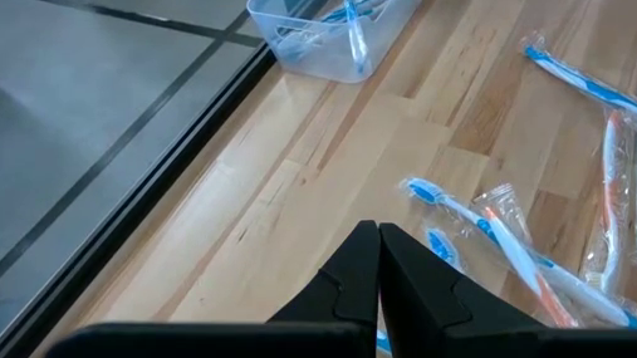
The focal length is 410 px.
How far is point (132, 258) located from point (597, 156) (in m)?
0.412

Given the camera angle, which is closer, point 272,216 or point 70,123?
point 272,216

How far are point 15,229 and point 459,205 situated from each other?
1.973m

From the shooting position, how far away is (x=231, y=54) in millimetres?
2092

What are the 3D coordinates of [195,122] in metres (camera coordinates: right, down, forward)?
(-0.134, -0.062, 0.450)

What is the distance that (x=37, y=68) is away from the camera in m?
2.528

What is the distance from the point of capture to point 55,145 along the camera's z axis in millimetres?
2015

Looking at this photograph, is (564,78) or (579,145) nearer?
(579,145)

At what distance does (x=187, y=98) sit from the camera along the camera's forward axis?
1966 millimetres

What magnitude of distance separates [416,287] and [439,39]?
1.427 ft

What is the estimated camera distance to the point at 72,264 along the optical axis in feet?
1.245

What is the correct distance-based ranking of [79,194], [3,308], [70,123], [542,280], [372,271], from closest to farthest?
[372,271] < [542,280] < [3,308] < [79,194] < [70,123]

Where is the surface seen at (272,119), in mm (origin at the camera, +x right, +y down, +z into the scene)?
(-49, -63, 440)

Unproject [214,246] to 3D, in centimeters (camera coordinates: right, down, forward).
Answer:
(-9.1, 6.0, 36.4)

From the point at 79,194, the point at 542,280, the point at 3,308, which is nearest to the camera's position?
the point at 542,280

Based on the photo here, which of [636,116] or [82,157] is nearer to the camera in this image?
[636,116]

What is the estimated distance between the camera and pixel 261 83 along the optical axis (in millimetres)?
480

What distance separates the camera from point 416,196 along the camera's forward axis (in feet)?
1.119

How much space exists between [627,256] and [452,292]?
0.281 metres

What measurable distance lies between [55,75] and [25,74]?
26.2cm

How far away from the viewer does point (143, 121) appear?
1954mm

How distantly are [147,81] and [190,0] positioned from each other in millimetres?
743

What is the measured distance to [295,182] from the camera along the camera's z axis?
38.3 centimetres
